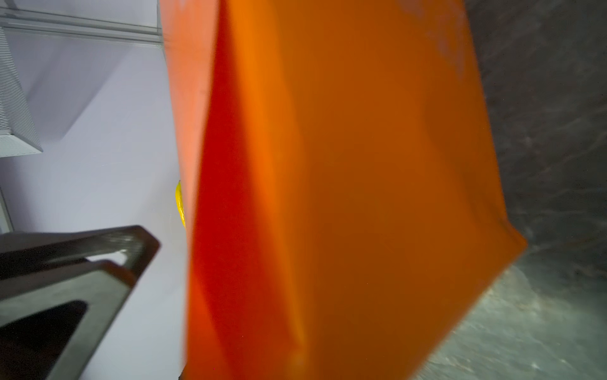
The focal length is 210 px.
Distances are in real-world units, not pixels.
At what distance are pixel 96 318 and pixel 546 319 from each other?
0.171m

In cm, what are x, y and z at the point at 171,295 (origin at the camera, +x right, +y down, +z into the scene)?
(-38.1, 29.5, 59.7)

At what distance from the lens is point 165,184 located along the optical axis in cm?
60.8

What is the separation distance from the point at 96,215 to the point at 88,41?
0.424 m

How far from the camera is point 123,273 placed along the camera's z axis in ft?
0.270

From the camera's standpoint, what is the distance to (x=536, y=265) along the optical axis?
3.08 inches

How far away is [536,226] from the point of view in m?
0.076

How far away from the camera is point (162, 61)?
0.629 m

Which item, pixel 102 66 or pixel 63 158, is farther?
pixel 102 66

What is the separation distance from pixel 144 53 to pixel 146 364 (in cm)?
79.9

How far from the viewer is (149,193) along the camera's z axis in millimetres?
590

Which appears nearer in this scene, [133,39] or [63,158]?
[63,158]

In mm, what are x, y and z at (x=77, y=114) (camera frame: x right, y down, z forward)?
(-582, -161, 537)

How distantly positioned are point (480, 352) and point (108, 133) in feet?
2.585

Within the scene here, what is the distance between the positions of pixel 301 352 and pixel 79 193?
0.735 metres

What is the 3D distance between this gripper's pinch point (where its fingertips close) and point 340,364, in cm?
4.0

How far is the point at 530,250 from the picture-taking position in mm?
79

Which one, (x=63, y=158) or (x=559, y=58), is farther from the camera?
(x=63, y=158)

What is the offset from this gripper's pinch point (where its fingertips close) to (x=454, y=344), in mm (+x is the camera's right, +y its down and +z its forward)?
(77, 28, 16)

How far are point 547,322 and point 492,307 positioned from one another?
16 millimetres

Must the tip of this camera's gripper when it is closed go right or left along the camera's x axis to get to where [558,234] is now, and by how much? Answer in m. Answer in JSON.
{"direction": "right", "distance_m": 0.086}

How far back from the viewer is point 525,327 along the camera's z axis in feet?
0.279

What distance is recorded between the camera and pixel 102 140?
1.823 ft

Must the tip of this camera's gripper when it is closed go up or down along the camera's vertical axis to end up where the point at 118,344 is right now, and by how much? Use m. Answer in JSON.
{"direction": "down", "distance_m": 0.330}

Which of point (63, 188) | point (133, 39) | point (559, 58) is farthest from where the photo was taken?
point (133, 39)

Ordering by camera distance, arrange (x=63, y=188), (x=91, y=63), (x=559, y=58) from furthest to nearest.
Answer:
1. (x=91, y=63)
2. (x=63, y=188)
3. (x=559, y=58)

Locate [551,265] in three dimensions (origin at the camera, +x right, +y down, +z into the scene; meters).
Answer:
(0.086, 0.027, 0.075)
